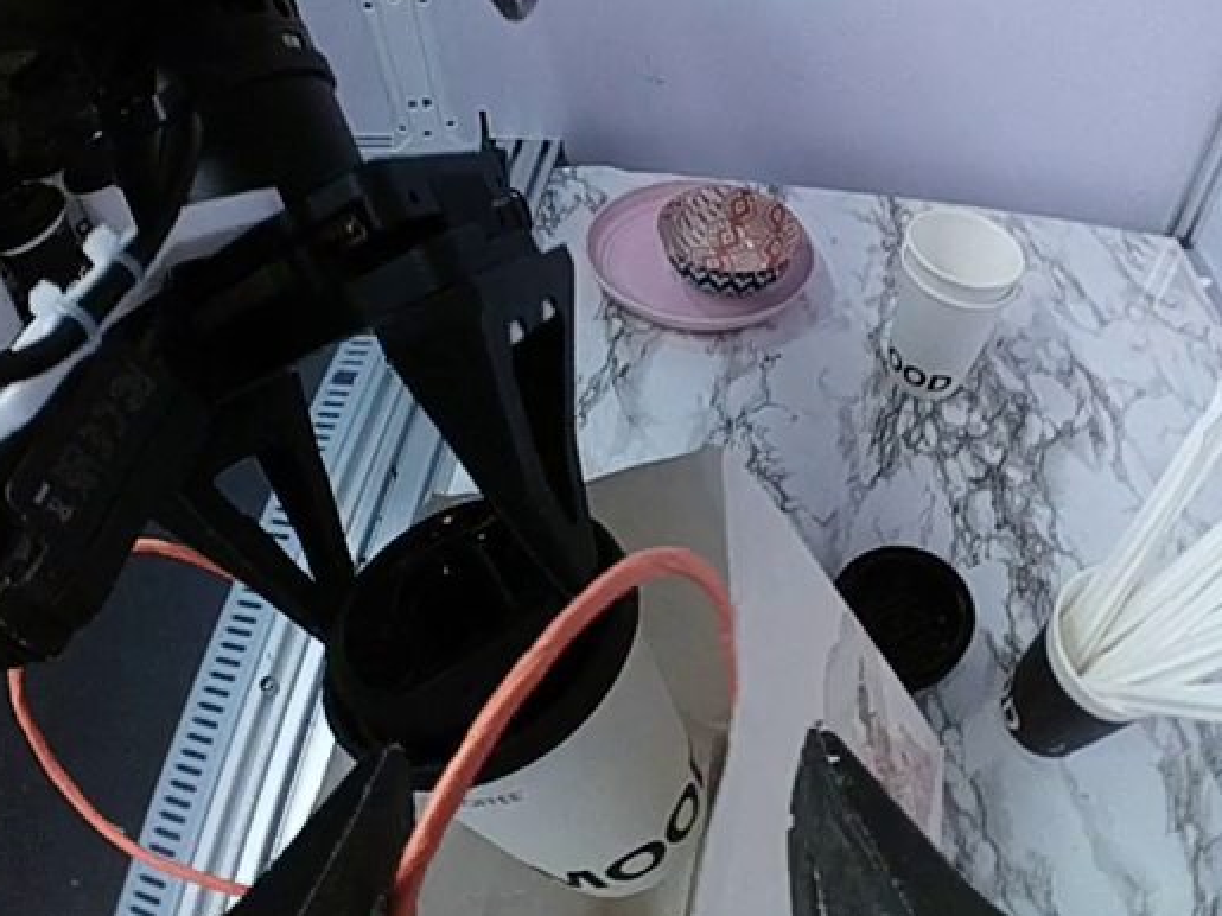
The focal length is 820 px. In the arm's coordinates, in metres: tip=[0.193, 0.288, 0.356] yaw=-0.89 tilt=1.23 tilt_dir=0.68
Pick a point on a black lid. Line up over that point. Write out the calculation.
Black lid: pixel (907, 596)
Spot straight below the gripper: below the picture
Gap right in the picture ~ 0.193 m
Gap up in the picture ~ 0.196 m
Picture right, in the arm's axes = (cos(yaw), sin(yaw)) = (cos(-0.89), sin(-0.89)) = (0.629, -0.777)
Picture up, in the arm's axes = (-sin(yaw), cos(yaw)) = (0.777, 0.629)
Move = gap right * picture right + gap up * picture up = 0.193 * (0.629, -0.777) + 0.196 * (0.777, 0.629) = (0.274, -0.027) m
New position = tip + move = (0.193, 0.288) + (0.274, -0.027) = (0.467, 0.261) m
Length of the move = sqrt(0.274**2 + (-0.027)**2) = 0.275 m
Lined up already (within 0.02 m)? 0.275 >= 0.02, so no
